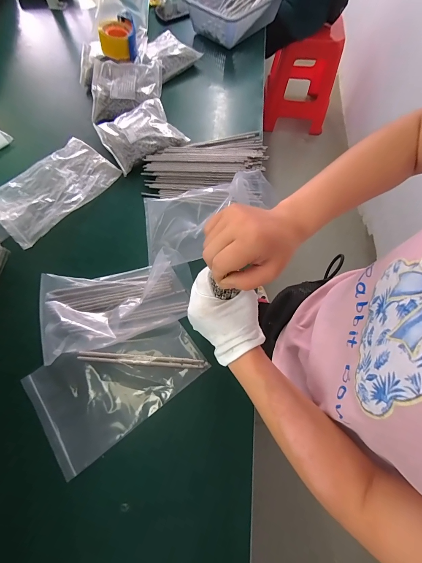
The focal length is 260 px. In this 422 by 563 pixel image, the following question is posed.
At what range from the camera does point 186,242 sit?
56.0 centimetres

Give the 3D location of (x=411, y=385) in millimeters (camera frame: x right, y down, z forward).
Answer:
(137, 72, 181)

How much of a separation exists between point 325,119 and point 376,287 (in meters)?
1.68

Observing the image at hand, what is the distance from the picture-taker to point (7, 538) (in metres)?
0.49

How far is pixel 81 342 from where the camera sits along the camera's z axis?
0.50 m

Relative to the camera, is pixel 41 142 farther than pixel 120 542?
Yes

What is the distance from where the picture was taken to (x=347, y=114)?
1611 mm

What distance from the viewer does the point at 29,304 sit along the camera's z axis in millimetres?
566

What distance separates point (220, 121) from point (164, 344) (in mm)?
610

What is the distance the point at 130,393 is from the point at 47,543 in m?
0.36

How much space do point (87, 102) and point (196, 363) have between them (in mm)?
778

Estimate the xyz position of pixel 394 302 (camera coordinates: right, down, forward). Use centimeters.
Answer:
(15.0, 1.7, 21.7)

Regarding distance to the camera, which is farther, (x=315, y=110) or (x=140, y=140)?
(x=315, y=110)

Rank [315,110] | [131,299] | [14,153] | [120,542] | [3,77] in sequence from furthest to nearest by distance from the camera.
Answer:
[315,110] > [3,77] > [14,153] > [120,542] > [131,299]

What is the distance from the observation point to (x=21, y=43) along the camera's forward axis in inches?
36.41

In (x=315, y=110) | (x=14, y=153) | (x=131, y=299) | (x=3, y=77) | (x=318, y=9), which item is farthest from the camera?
(x=315, y=110)

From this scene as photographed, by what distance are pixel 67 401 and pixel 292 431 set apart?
1.382 feet

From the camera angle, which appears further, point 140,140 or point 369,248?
point 369,248

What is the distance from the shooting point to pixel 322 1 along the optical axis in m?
1.16

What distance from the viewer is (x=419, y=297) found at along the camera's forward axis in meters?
0.20

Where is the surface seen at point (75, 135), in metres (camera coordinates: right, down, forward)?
(-0.375, -0.403, 0.731)

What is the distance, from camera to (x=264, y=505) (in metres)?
1.12

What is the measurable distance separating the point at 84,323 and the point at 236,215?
408mm
